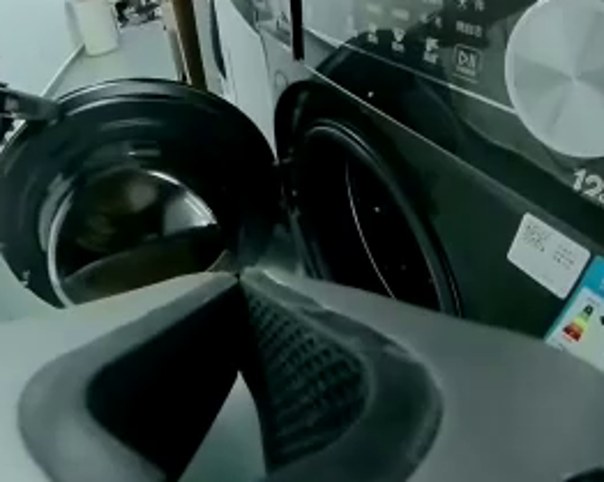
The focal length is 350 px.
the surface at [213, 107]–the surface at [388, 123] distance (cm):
31
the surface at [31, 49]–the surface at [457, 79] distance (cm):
320
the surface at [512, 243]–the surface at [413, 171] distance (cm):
9
